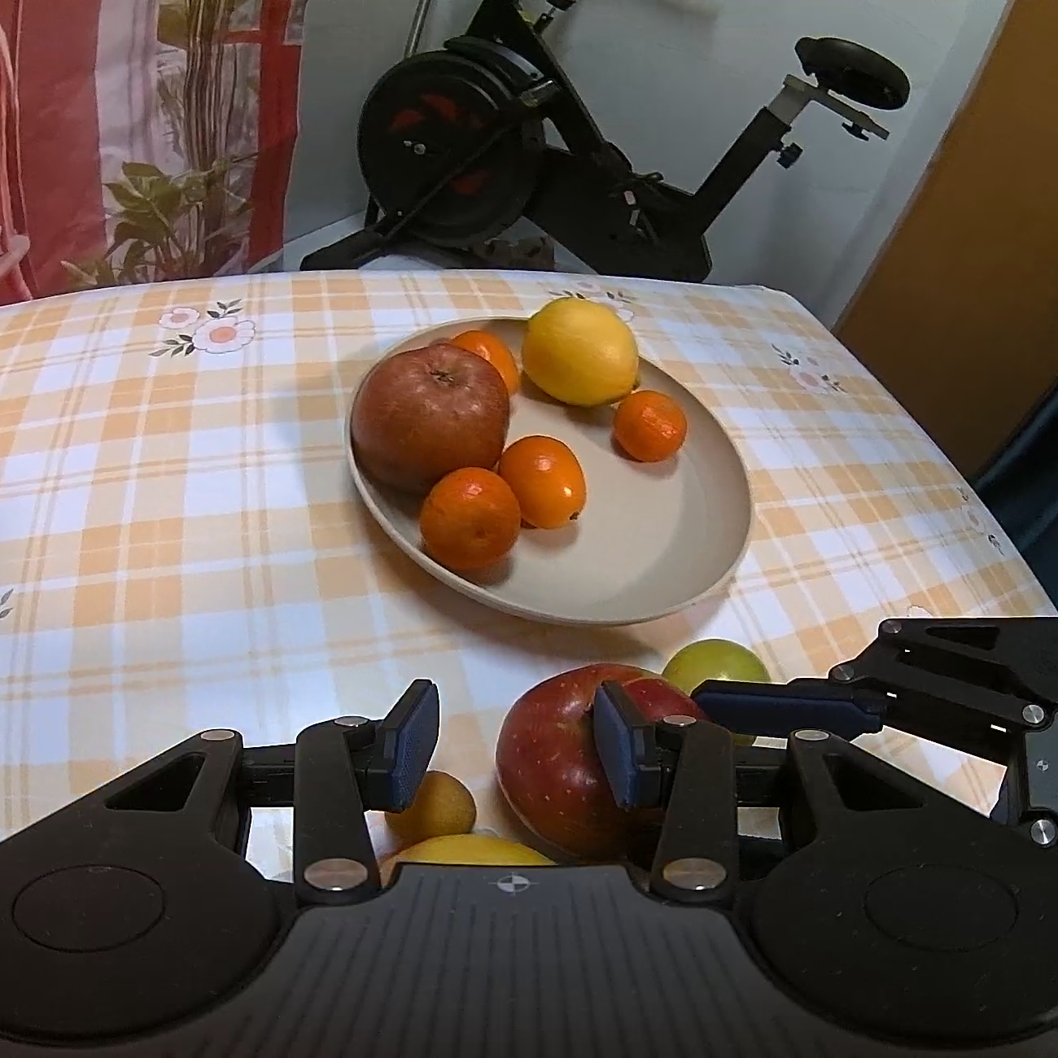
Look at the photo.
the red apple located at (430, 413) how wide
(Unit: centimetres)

About 6.6 centimetres

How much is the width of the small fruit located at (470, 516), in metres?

About 0.039 metres

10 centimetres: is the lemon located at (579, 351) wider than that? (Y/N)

N

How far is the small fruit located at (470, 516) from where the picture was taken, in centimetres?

About 22.5 centimetres

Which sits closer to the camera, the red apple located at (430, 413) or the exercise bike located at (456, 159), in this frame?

The red apple

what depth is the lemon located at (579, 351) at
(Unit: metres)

About 0.292 metres

